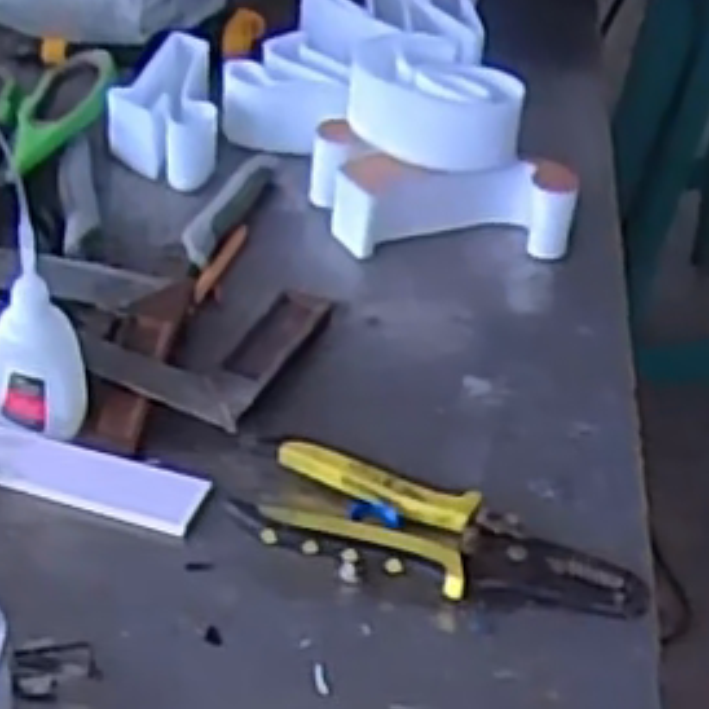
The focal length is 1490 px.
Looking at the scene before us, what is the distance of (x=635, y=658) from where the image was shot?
2.004ft

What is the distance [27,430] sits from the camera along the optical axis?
654mm

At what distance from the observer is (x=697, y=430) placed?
1.693 metres

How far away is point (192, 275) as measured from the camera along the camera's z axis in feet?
2.427

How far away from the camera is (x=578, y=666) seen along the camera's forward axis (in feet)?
1.979

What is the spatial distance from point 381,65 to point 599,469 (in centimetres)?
26.2

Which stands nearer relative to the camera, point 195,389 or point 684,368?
point 195,389

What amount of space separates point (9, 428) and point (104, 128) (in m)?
0.236

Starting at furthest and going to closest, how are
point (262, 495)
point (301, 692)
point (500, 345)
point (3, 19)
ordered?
point (3, 19) > point (500, 345) > point (262, 495) > point (301, 692)

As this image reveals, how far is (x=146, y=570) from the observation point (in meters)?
0.620

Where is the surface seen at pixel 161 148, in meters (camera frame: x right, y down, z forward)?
(-0.104, -0.111, 0.802)

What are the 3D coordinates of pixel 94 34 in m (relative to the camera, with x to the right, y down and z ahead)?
(-0.151, -0.186, 0.861)

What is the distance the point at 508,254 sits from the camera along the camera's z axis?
808mm

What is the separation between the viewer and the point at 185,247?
0.750 metres

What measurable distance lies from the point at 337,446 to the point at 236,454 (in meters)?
0.045

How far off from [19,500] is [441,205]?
0.290 metres

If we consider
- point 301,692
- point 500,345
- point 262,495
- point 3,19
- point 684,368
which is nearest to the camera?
point 301,692

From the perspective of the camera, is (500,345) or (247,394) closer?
(247,394)

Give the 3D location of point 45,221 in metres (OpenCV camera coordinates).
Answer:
(-0.157, -0.068, 0.751)

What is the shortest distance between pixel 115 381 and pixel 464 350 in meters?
0.177

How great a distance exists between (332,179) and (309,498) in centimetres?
20.8

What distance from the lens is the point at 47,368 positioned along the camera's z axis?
2.110 feet

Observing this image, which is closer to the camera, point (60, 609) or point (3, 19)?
point (60, 609)
